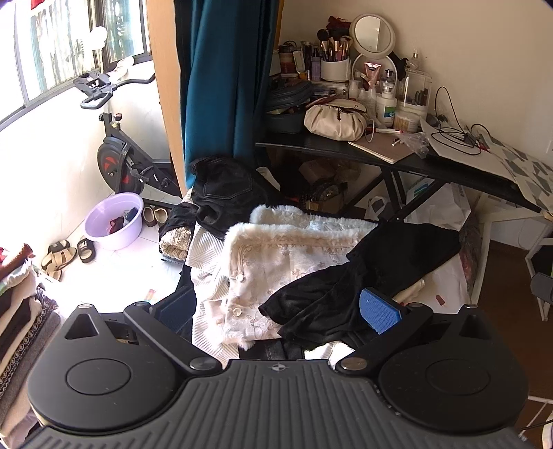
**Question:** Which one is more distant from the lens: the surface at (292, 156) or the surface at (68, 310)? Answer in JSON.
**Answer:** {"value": "surface at (292, 156)"}

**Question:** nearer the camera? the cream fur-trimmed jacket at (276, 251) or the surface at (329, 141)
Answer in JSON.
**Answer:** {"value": "cream fur-trimmed jacket at (276, 251)"}

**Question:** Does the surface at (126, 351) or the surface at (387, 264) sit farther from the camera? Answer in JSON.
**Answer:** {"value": "surface at (387, 264)"}

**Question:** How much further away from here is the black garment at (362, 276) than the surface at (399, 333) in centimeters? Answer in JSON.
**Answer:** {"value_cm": 50.6}

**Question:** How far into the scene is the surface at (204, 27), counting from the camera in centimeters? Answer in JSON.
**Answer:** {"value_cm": 45.8}

